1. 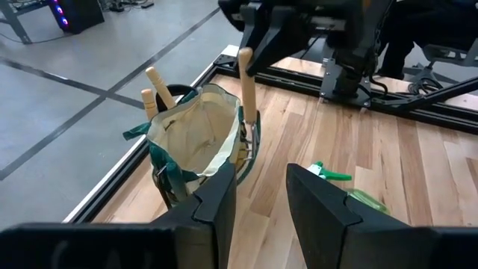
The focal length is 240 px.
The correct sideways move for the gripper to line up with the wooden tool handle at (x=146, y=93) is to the left.
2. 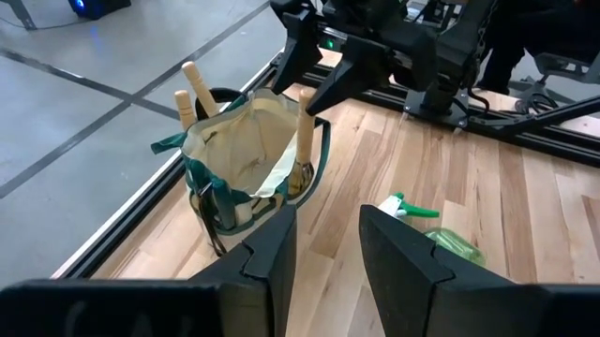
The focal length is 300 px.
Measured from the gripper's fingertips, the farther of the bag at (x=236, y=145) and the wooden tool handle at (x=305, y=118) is the bag.
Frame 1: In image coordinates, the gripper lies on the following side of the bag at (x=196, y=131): right.
